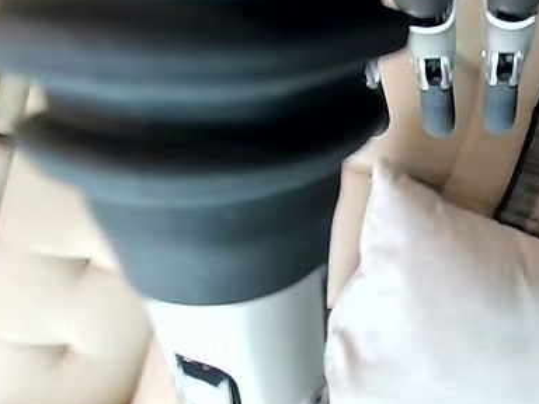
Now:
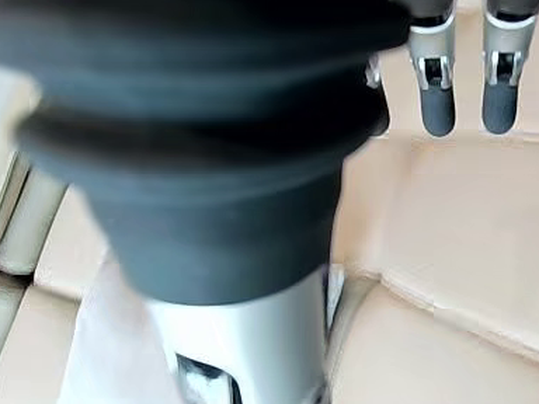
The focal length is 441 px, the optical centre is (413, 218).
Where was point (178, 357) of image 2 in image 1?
on the gripper
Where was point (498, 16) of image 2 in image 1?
on the gripper
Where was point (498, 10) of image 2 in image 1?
on the gripper
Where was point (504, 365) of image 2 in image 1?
hidden
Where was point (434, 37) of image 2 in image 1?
on the gripper
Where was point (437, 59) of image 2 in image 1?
on the gripper
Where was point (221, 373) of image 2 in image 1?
on the gripper
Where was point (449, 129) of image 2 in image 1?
on the gripper
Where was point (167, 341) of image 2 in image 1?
on the gripper
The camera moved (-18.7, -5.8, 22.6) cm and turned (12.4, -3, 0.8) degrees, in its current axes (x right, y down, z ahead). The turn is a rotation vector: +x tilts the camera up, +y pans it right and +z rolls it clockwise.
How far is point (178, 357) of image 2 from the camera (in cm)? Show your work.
Match in image 1: it moves with the camera, so can't triangulate
Depth ≈ 6.7 cm
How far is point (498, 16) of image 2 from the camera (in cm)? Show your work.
Match in image 1: it moves with the camera, so can't triangulate
Depth ≈ 13.6 cm
